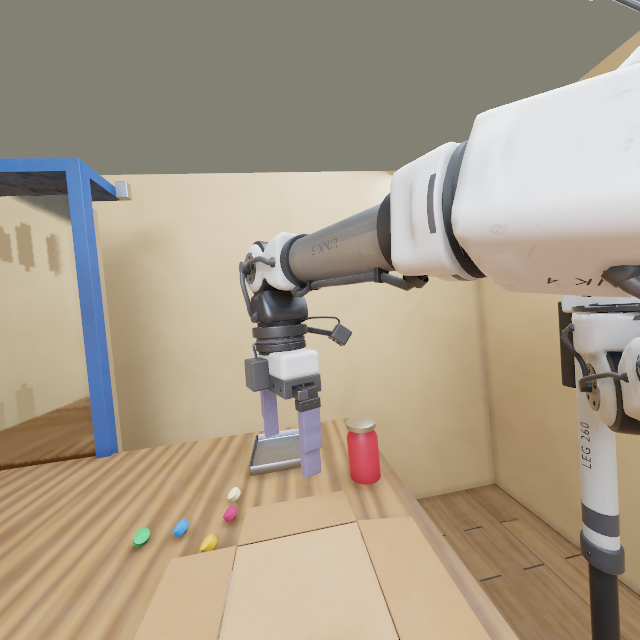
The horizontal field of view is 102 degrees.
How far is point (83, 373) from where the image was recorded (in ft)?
2.700

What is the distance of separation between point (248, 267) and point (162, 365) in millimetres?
1265

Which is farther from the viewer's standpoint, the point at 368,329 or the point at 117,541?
the point at 368,329

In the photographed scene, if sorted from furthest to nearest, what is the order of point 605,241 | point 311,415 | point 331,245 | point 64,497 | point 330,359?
1. point 330,359
2. point 64,497
3. point 311,415
4. point 331,245
5. point 605,241

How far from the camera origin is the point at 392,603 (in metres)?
0.313

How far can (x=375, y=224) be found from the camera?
16.0cm

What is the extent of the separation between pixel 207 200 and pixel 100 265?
622 millimetres

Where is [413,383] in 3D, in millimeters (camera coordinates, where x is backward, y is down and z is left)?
(-1490, 367, -541)

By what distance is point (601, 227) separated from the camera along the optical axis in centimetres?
8.1

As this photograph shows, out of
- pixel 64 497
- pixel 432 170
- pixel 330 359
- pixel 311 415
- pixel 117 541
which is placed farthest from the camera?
pixel 330 359

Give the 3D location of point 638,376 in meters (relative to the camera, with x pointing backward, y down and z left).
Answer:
(-0.250, 0.055, -0.309)

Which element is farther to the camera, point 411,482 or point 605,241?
point 411,482

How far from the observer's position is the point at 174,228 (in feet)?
4.295

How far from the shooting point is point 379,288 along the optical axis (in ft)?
4.794

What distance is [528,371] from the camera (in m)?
1.277

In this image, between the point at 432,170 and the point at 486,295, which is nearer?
the point at 432,170

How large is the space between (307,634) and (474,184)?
1.500ft

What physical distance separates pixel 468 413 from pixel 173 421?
64.88 inches

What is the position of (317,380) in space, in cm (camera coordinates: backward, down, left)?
(-29.5, 6.9, 0.3)

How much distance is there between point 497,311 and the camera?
56.17 inches

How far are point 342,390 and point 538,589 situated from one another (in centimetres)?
105.0

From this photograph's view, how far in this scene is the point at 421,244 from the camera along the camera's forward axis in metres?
0.126

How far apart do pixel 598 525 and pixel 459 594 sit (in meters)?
0.364
